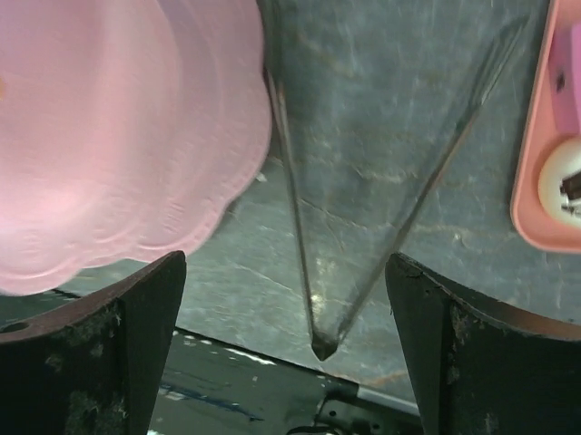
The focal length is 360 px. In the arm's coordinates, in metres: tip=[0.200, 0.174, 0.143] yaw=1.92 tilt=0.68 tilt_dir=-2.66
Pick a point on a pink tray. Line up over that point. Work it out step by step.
Pink tray: pixel (547, 235)
Spot straight below the gripper: (301, 206)
Error right in the picture ≈ 0.183 m
Error up in the picture ≈ -0.020 m
Picture right, in the arm's axes = (cos(yaw), sin(yaw)) = (cos(1.92), sin(1.92)) = (-0.342, 0.940)
Picture up, in the arm's axes = (-sin(yaw), cos(yaw)) = (-0.940, -0.342)
Move = error right × picture right + error up × picture up = 0.183 × (-0.342, 0.940) + (-0.020) × (-0.940, -0.342) = (-0.044, 0.179) m
Target = tip + move = (0.200, 0.174) + (-0.044, 0.179) = (0.156, 0.353) m
Length of the move = √((-0.044)² + 0.179²) = 0.184 m
Lined up to begin with (within 0.02 m)? 0.184 ≥ 0.02, so no
